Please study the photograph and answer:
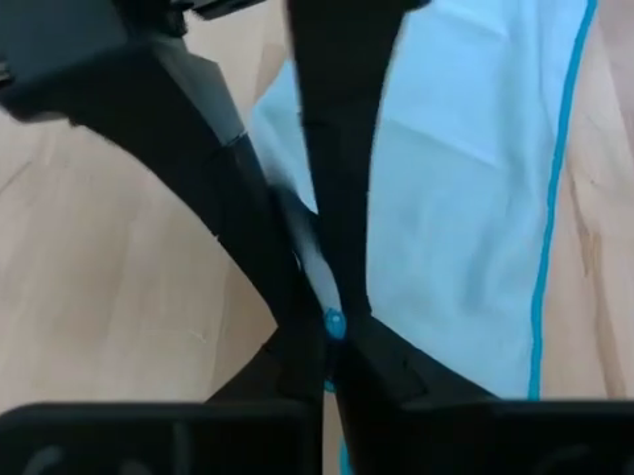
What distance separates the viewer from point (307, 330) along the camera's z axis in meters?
0.083

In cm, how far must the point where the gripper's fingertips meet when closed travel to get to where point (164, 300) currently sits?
10.6

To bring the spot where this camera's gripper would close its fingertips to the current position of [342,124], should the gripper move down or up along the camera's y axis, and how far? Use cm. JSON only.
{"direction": "up", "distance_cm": 4.2}

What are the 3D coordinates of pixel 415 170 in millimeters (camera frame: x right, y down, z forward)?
(54, -37, 243)

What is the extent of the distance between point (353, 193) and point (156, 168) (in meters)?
0.041

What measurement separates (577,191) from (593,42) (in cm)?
13.3

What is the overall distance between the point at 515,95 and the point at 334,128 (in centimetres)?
24.3

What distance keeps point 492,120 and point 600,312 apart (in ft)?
0.406

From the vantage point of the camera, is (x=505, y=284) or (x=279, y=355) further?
(x=505, y=284)

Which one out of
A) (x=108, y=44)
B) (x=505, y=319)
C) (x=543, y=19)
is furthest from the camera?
(x=543, y=19)

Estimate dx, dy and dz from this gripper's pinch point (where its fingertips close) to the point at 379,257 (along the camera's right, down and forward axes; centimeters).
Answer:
(2.9, -1.0, 10.8)

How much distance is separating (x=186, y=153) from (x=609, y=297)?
242 mm

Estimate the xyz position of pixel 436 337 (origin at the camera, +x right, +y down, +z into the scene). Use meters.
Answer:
(0.057, 0.048, 0.208)

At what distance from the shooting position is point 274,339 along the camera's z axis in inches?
3.09

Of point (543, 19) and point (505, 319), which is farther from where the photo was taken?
point (543, 19)

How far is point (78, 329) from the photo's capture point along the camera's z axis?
0.176m

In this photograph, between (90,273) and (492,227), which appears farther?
(492,227)

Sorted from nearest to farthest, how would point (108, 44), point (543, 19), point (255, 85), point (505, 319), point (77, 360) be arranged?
point (108, 44)
point (77, 360)
point (505, 319)
point (255, 85)
point (543, 19)

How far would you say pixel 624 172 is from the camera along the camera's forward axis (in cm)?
27.3

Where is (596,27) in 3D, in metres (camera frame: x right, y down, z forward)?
(0.202, -0.153, 0.325)

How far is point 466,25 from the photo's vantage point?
0.982ft

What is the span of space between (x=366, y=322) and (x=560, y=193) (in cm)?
21.8

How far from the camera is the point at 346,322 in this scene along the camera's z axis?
0.089m

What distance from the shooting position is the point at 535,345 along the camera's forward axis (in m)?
0.217

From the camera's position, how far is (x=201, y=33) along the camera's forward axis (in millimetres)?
252

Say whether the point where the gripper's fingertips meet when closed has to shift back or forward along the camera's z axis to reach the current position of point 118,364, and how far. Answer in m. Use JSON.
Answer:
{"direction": "forward", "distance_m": 0.064}

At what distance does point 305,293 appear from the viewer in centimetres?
10.3
